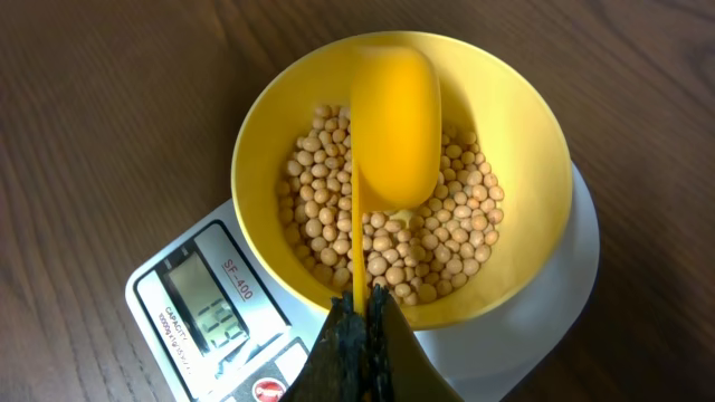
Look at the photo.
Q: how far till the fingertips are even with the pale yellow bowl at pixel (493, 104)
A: 8.6 centimetres
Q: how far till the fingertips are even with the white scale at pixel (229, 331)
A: 5.5 centimetres
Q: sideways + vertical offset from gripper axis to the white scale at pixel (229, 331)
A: left 5.8 centimetres, down 5.5 centimetres
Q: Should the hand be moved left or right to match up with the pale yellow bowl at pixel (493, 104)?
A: right
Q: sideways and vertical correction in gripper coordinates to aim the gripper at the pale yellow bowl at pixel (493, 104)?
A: right 5.9 centimetres, up 4.4 centimetres
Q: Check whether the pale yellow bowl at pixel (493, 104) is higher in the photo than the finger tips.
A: yes
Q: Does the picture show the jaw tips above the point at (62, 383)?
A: yes
